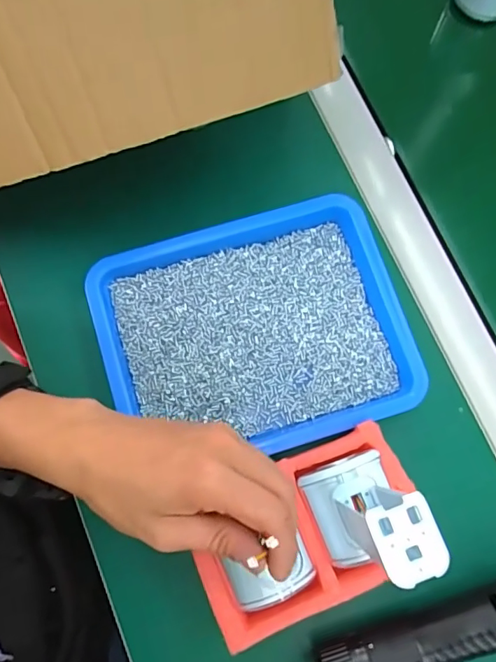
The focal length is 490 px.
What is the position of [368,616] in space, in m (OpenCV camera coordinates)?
(0.084, 0.200, 0.334)

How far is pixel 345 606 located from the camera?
339 mm

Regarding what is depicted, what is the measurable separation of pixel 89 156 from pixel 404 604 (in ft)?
1.19

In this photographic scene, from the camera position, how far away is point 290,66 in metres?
0.32

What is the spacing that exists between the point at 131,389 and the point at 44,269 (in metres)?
0.13

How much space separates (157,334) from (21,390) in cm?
10.8

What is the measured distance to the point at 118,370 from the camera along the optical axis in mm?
363

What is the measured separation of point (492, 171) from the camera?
84.6cm

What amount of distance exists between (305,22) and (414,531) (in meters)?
0.29

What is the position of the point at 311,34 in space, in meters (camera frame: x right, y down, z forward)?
(0.039, -0.181, 0.308)

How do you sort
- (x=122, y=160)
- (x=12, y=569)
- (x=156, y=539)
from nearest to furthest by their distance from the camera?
(x=156, y=539)
(x=12, y=569)
(x=122, y=160)

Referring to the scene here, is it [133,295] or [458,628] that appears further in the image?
[133,295]

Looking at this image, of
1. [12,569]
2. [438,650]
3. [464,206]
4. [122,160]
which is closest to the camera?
[438,650]

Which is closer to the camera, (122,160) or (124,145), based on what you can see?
(124,145)

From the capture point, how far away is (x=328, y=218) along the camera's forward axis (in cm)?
39.4

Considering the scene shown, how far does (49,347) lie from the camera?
1.306 feet

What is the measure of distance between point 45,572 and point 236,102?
35.8cm

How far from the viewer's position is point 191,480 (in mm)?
226

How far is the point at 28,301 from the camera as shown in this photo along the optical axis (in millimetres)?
406

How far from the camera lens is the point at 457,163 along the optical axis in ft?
2.85

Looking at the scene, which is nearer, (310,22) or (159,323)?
(310,22)

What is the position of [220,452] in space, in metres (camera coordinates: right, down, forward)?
(-0.013, 0.060, 0.238)

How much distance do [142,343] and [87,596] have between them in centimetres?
20.4
